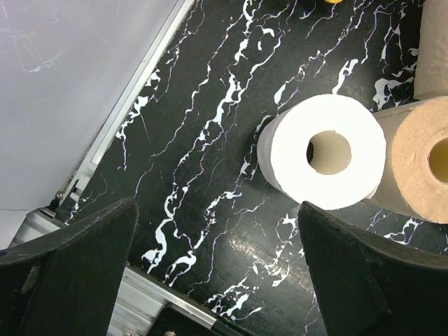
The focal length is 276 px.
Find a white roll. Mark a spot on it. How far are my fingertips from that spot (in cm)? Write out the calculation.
Where the fingertips would meet: at (215, 205), depth: about 14.9 cm
White roll: at (326, 150), depth: about 29.2 cm
Ahead = object depth - fingertip depth = 29.2 - 14.9 = 14.3 cm
Right of the fingertips: about 11.6 cm
Down from the fingertips: about -3.9 cm
Straight-line distance = sqrt(ahead^2 + right^2 + down^2) = sqrt(14.3^2 + 11.6^2 + (-3.9)^2) = 18.8 cm
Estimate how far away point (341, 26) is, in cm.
33.5
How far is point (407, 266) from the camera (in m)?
0.06
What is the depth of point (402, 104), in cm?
34.1
